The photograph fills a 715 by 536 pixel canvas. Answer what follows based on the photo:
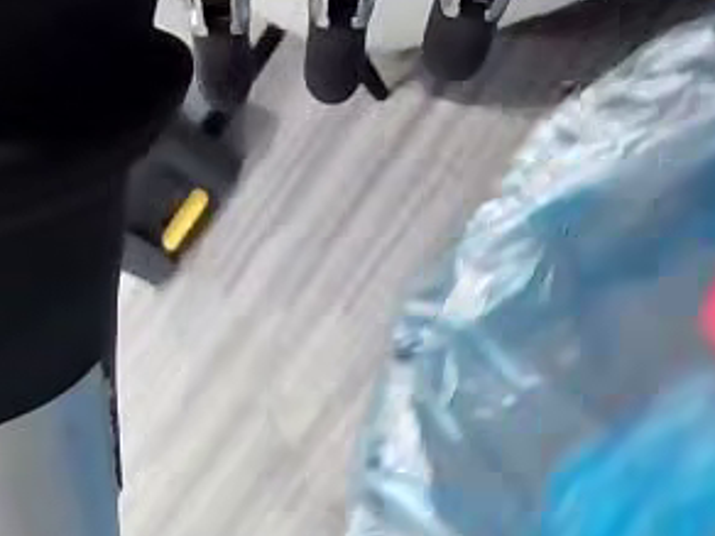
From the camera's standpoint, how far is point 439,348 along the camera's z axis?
0.249 m

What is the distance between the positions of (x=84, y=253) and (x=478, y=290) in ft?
0.647

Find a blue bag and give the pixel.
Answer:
(632, 223)

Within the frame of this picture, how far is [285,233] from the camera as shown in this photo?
114.2 cm

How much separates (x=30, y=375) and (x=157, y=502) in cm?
99.9

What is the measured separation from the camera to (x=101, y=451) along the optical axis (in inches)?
3.00

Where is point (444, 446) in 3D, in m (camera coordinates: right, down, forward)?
(0.026, 0.055, 0.237)

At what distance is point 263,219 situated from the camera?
1.245 m

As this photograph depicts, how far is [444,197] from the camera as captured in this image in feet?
2.792

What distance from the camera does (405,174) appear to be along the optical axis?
947 millimetres

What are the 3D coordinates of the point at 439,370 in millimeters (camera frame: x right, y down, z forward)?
(25, 33, 247)

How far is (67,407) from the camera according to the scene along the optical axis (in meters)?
0.069

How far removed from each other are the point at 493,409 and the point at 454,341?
2.4cm

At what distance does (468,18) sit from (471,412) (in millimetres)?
132

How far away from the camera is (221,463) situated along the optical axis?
92.0 cm
